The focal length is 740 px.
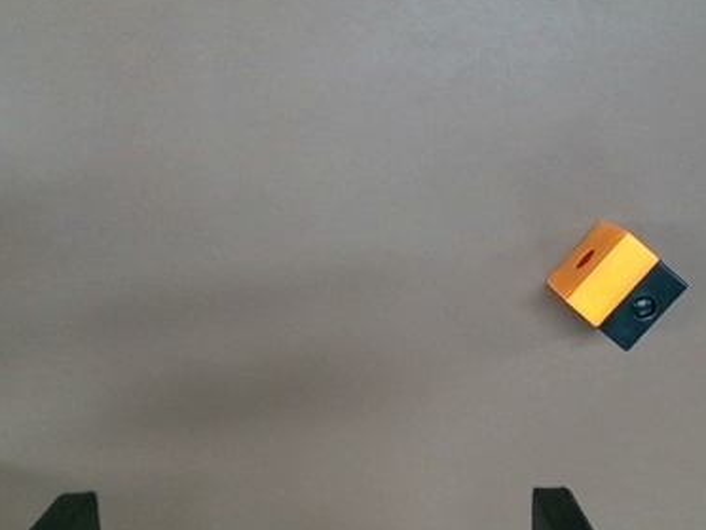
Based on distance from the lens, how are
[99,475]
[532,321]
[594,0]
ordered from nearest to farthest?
[594,0] < [532,321] < [99,475]

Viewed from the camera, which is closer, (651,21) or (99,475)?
(651,21)

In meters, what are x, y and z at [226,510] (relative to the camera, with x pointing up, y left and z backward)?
(-0.227, 0.117, -0.693)

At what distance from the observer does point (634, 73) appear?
0.602m

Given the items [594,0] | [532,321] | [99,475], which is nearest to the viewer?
[594,0]

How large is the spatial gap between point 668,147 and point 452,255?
204 millimetres

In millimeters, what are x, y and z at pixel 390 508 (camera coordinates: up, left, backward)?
(-223, -34, -685)

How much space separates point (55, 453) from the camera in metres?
0.688

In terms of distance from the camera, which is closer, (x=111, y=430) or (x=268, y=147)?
(x=268, y=147)

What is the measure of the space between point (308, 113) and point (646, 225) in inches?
12.01

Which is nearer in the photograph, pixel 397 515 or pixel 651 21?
pixel 651 21

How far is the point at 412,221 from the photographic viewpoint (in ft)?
2.078

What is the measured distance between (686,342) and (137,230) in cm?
49.2

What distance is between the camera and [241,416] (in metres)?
0.674

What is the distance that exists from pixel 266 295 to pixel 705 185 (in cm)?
38.9

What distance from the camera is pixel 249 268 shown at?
0.648 m

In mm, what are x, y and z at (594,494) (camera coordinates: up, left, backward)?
(-209, -221, -674)

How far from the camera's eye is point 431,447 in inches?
26.46

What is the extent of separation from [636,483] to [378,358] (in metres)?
0.263

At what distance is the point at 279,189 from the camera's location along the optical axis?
0.634 m

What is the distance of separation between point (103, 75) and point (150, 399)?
0.290 m

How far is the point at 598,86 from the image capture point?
1.985 feet

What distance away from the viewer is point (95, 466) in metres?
0.689
